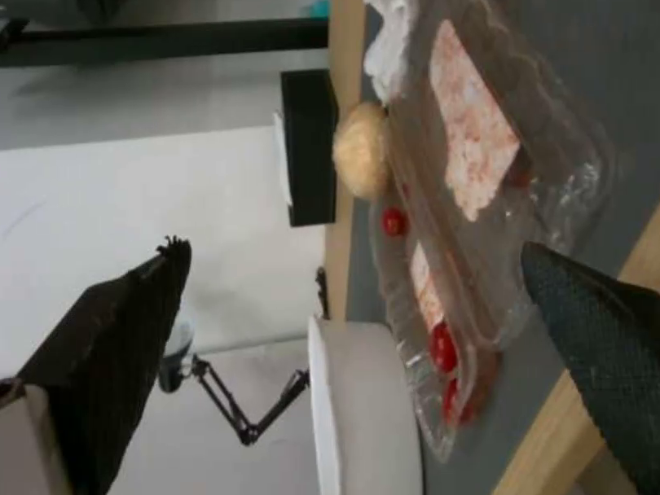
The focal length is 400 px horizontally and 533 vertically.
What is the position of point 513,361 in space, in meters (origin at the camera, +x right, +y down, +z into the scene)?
(0.115, 0.054, 0.249)

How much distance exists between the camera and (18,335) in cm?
98.9

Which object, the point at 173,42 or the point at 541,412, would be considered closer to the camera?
the point at 541,412

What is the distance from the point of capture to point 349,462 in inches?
14.47

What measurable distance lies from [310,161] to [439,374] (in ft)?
1.725

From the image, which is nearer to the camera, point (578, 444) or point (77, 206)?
point (578, 444)

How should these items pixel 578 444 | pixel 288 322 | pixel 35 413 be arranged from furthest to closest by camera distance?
pixel 288 322 → pixel 578 444 → pixel 35 413

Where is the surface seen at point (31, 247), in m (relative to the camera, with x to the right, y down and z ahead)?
(-0.674, -0.001, 0.876)

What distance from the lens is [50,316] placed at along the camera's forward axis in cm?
97.9

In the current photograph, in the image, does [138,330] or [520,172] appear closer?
[138,330]

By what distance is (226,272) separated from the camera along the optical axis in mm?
1025

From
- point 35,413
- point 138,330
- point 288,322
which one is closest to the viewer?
point 35,413

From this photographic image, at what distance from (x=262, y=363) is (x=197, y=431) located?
24.6 cm

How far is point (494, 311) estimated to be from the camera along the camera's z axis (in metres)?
0.231

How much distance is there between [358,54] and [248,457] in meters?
0.957

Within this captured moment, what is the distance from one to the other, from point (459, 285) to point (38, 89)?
3.260 ft

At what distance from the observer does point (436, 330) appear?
0.292 meters

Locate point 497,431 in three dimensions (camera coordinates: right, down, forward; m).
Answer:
(0.115, 0.095, 0.271)

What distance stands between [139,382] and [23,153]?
890mm

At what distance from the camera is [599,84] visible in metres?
0.168

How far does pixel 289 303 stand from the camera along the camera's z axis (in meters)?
1.124

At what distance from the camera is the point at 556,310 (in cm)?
10.5

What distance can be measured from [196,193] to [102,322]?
0.852 meters
